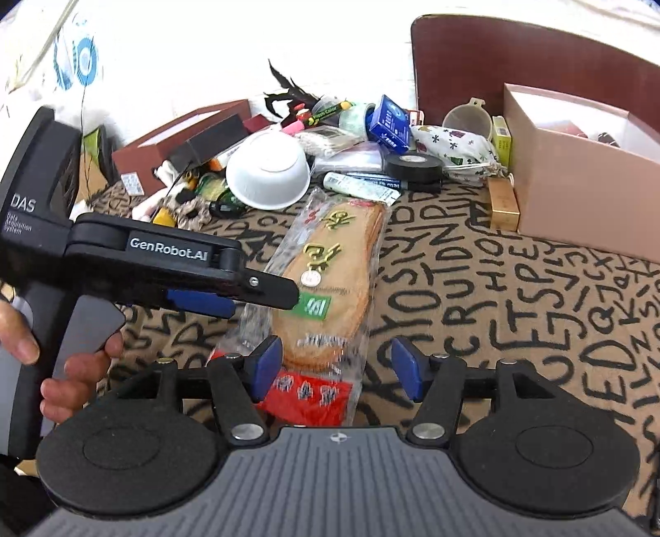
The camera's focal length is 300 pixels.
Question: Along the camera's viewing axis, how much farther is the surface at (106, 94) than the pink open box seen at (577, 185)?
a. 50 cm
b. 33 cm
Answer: a

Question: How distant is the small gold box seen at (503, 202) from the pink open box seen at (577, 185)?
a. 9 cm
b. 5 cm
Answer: a

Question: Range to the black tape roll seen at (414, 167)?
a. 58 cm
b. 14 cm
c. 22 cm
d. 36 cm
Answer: d

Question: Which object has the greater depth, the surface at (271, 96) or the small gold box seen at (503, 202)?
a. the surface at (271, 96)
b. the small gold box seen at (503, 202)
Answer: a

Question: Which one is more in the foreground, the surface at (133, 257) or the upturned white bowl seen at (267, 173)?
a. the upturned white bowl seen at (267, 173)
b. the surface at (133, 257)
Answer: b

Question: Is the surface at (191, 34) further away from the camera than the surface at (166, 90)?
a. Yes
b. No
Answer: b

